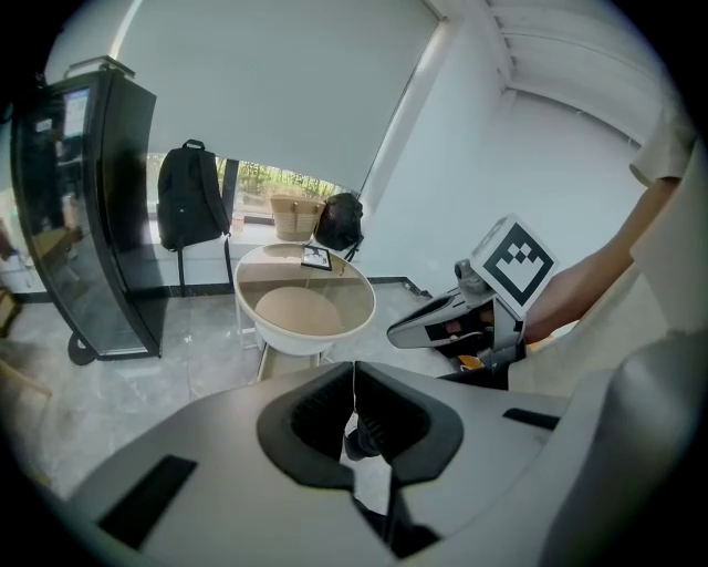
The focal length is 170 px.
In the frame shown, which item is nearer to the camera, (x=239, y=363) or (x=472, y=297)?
(x=472, y=297)

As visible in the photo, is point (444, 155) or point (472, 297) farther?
point (444, 155)

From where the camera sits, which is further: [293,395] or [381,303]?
[381,303]

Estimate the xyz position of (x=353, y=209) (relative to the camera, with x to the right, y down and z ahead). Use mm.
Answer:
(-16, -467, 1059)

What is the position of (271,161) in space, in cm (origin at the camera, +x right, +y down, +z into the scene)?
(-52.1, -73.9, 84.7)

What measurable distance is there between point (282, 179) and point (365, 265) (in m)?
1.03

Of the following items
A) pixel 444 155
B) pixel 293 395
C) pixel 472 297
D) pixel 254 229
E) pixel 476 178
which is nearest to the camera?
pixel 293 395

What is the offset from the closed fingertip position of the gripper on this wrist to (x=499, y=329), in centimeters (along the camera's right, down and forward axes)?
(11.8, -1.0, 0.9)

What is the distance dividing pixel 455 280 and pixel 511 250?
2.04 metres

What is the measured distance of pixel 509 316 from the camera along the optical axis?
0.11 meters

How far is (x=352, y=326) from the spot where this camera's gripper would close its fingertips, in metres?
0.53

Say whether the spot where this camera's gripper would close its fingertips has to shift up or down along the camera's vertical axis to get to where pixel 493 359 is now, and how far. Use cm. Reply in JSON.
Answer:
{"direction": "down", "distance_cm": 2.6}

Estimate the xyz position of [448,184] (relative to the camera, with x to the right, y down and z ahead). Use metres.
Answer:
(0.935, -0.971, 1.435)

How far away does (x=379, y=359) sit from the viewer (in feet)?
3.67

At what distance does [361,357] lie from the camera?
3.536ft

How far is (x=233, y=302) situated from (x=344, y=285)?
31.49 inches

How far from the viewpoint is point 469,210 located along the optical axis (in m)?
1.63

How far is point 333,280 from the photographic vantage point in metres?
0.82

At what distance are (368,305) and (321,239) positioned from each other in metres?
0.68

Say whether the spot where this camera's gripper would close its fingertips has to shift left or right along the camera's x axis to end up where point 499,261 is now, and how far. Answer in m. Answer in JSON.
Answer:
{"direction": "right", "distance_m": 0.113}

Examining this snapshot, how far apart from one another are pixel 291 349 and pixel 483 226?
2.11 metres

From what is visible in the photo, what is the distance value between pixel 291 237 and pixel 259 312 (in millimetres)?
699

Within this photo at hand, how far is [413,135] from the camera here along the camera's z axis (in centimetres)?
95.1

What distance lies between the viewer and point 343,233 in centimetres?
112.5

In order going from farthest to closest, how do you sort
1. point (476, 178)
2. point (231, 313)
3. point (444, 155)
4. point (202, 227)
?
point (476, 178) → point (444, 155) → point (231, 313) → point (202, 227)

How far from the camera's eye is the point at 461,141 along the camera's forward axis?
3.753 feet

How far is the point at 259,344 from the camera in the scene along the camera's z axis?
0.80 meters
